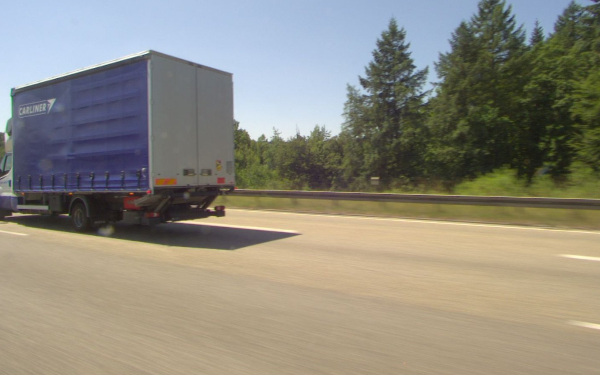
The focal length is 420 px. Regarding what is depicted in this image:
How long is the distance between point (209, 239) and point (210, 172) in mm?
1431

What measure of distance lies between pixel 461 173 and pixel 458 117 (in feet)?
20.5

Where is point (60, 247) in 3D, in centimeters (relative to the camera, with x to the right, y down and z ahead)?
(-469, 112, 837)

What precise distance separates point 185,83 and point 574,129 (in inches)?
1851

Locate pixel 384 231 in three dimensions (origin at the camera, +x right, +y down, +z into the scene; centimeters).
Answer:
(216, 108, 1056)

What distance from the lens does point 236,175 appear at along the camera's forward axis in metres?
9.69

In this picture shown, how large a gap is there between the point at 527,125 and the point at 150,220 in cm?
5127

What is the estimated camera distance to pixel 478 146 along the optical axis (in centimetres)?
4518

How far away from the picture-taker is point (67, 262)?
7.03m

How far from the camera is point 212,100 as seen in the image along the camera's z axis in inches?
356

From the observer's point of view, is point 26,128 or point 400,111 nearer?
point 26,128

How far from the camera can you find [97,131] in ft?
32.8

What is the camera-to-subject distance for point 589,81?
130 feet

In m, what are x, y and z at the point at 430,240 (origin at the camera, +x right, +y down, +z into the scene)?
(2.90, 1.12, 9.20)

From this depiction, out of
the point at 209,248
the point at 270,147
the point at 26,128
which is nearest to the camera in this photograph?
the point at 209,248

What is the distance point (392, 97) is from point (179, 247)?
4915 centimetres

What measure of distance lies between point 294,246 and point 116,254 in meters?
3.28

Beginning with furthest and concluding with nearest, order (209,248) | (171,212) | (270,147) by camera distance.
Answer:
(270,147) → (171,212) → (209,248)

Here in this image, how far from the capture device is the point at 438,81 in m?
48.1

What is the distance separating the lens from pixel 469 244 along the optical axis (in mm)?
8644

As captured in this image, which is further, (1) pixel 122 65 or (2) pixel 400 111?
(2) pixel 400 111

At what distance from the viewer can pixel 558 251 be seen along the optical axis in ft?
25.8

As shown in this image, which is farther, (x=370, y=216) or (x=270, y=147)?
(x=270, y=147)
